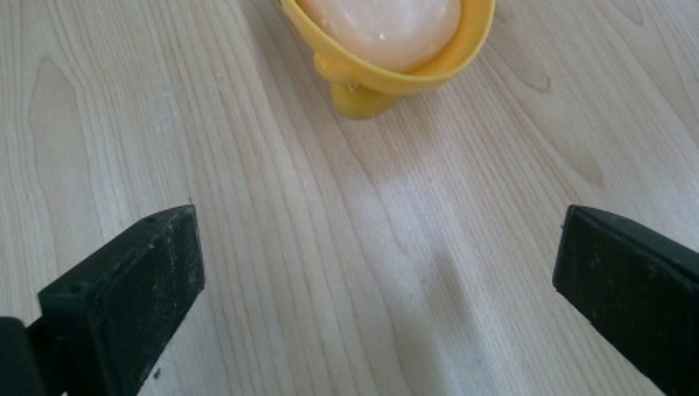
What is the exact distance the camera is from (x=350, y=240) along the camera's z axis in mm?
151

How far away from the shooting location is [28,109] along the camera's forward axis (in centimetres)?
16.6

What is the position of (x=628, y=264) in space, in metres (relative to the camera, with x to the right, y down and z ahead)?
(0.055, 0.013, 0.070)

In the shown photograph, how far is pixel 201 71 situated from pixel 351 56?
0.093m

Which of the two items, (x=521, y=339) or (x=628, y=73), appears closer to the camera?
(x=521, y=339)

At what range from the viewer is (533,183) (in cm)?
15.7

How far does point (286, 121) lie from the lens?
16.4 centimetres

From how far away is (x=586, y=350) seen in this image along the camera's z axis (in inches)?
5.51

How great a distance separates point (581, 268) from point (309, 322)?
0.098 m

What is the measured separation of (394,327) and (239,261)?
0.225ft

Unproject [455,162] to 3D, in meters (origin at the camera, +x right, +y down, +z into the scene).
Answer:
(0.048, -0.016, 0.159)

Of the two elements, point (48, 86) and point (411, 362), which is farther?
point (48, 86)

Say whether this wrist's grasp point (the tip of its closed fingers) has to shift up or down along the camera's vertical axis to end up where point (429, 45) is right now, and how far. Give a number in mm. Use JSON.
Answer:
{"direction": "up", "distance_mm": 61}

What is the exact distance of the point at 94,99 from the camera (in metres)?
0.167

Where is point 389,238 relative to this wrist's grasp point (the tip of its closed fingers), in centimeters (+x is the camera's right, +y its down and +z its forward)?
(0.8, 1.1, 3.9)

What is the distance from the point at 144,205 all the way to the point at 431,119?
0.133 m

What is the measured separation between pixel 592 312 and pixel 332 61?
10.2 centimetres

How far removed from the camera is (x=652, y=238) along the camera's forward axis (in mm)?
71

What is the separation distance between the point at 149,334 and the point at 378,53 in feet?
0.354

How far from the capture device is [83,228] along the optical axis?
0.498 feet

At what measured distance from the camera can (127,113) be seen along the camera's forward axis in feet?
0.541

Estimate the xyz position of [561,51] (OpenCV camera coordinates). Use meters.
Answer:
(0.104, -0.071, 0.173)

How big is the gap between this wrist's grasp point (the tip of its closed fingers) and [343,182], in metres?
0.048

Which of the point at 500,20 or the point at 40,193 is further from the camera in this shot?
the point at 500,20

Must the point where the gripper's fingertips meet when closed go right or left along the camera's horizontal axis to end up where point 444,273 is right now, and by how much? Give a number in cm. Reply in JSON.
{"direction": "right", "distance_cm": 3.0}
